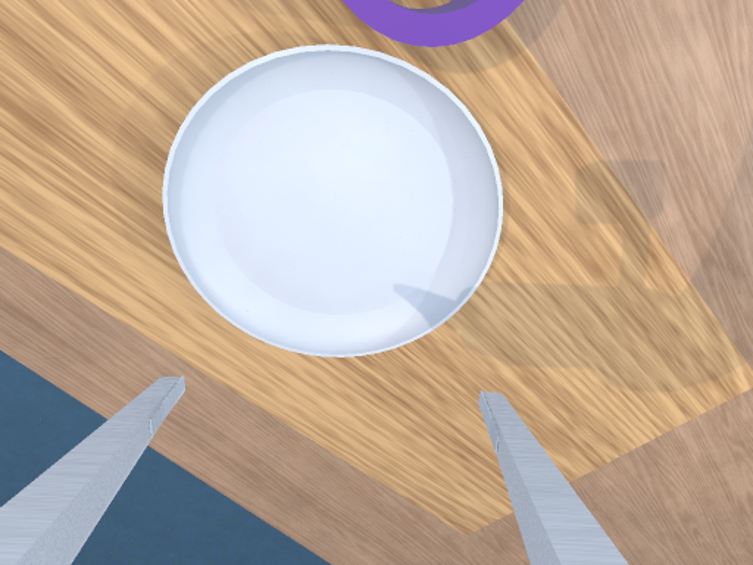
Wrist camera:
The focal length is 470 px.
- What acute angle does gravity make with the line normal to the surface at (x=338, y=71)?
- Approx. 29°.
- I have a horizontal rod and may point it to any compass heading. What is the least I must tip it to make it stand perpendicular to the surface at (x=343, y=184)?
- Approx. 90°.
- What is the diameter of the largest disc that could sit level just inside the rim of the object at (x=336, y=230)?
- Approx. 19.6 cm.
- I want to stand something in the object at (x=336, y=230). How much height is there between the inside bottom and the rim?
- Approx. 1.8 cm.
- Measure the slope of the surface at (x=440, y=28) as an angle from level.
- Approx. 0°.
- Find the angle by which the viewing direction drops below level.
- Approx. 58°.
